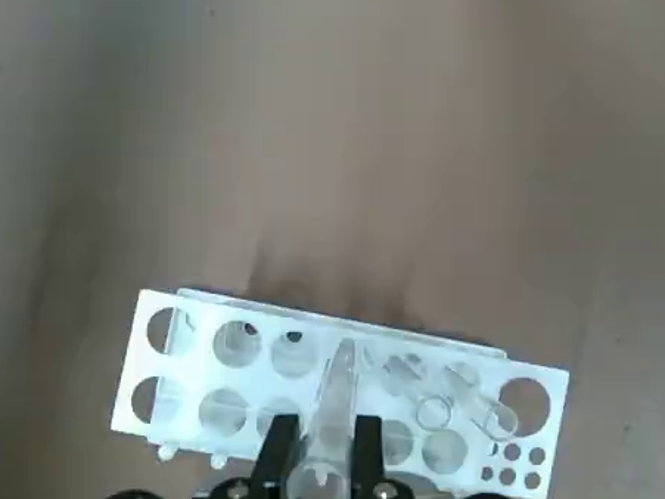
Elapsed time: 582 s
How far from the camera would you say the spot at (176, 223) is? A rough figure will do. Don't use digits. Fifteen inches.
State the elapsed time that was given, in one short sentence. The elapsed time is 582 s.
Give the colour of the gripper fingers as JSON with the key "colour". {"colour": "black"}
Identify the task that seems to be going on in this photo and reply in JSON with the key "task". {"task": "handling a clear plastic tube at a test tube rack"}
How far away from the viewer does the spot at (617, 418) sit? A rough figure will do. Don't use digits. Fifteen inches.
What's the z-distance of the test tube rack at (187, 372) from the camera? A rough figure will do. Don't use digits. Eleven inches.
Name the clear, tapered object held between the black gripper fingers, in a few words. A clear plastic tube
